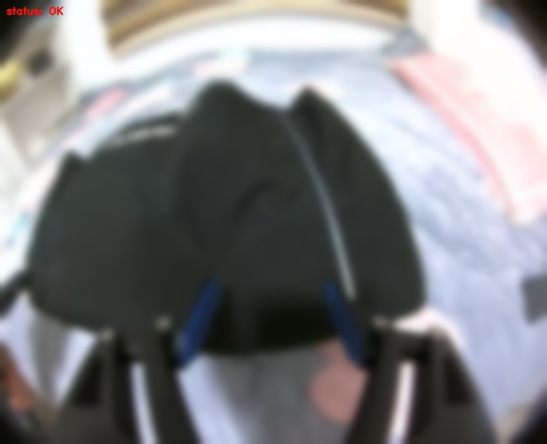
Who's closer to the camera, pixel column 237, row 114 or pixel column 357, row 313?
Pixel column 357, row 313
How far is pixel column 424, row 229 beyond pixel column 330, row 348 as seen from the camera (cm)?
5.8 cm
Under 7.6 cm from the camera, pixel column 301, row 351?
Nope
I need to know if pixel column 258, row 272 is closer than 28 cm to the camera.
Yep
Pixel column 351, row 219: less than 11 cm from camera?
Nope
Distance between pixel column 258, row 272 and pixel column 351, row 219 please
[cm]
8.1 cm
